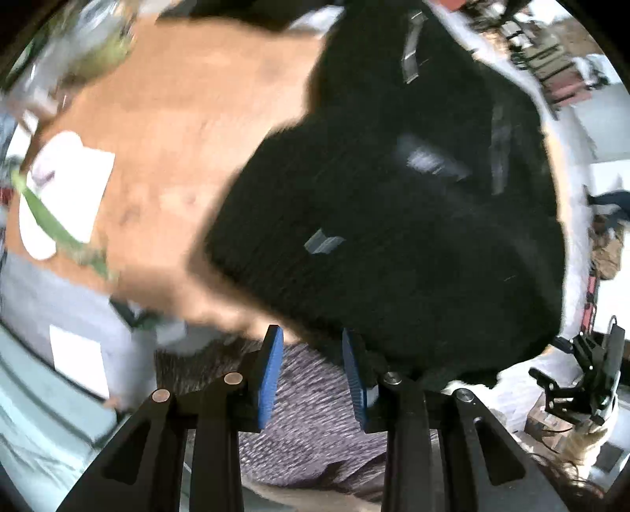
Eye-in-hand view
Question: Give a pixel on the grey heathered garment, and its distance along the optical axis in m.
Answer: (307, 413), 0.253 m

Question: Point to a black garment, then give the depth in m.
Answer: (393, 220), 0.229 m

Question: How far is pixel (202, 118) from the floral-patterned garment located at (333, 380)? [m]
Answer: The camera can't see the floral-patterned garment from here.

Question: What's the front-to-back distance from the brown table located at (177, 117) to pixel (308, 473), relative to the camera? [m]
Answer: Just about 0.065 m.

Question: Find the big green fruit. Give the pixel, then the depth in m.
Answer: I don't see the big green fruit anywhere in the frame.

